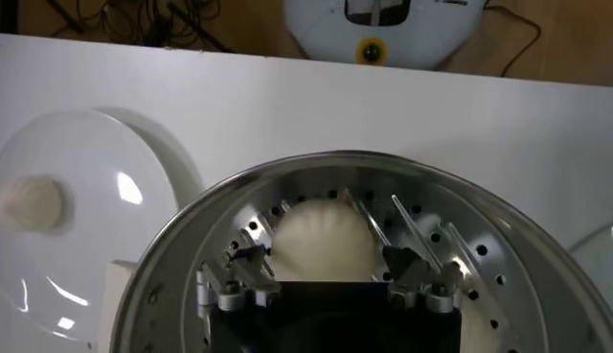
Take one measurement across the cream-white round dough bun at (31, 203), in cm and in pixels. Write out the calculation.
Real size: about 7.8 cm
Edge pixels: (31, 176), (31, 231)
Apparent size = 231 - 176 = 55 px
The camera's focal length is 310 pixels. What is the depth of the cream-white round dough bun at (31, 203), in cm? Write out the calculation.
Depth = focal length * real size / apparent size = 310 * 7.8 / 55 = 44.0 cm
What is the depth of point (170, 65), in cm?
41.4
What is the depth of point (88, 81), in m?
0.44
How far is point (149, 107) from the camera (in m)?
0.42
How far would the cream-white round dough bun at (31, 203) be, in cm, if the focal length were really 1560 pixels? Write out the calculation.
Depth = focal length * real size / apparent size = 1560 * 7.8 / 55 = 221.2 cm
